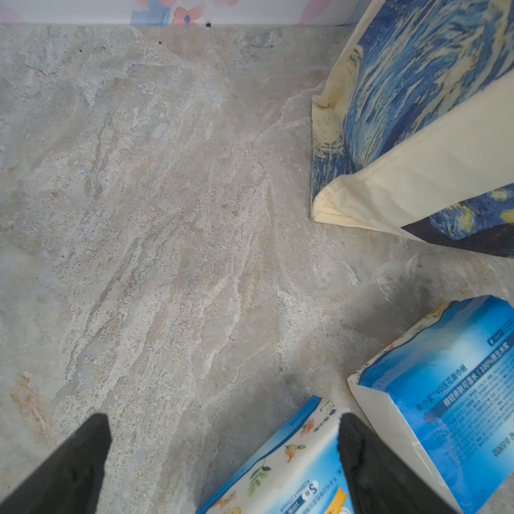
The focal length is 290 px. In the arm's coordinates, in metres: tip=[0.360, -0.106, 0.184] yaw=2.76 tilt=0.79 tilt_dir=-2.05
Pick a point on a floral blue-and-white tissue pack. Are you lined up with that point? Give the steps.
Floral blue-and-white tissue pack: pixel (463, 393)
Spot straight below the gripper: (206, 385)
Offset right in the image ≈ 0.186 m
Offset up in the image ≈ -0.002 m
Image right, in the arm's axes = (cos(yaw), sin(yaw)) = (cos(2.76), sin(2.76)) = (-0.928, 0.372)
Image up, in the arm's axes = (-sin(yaw), cos(yaw)) = (-0.372, -0.928)
Move = offset right × image right + offset up × image up = 0.186 × (-0.928, 0.372) + (-0.002) × (-0.372, -0.928) = (-0.172, 0.071) m
Target = tip + move = (0.360, -0.106) + (-0.172, 0.071) = (0.188, -0.035) m
Length of the move = √((-0.172)² + 0.071²) = 0.186 m
Lined up (within 0.02 m)? 0.186 ≥ 0.02, so no
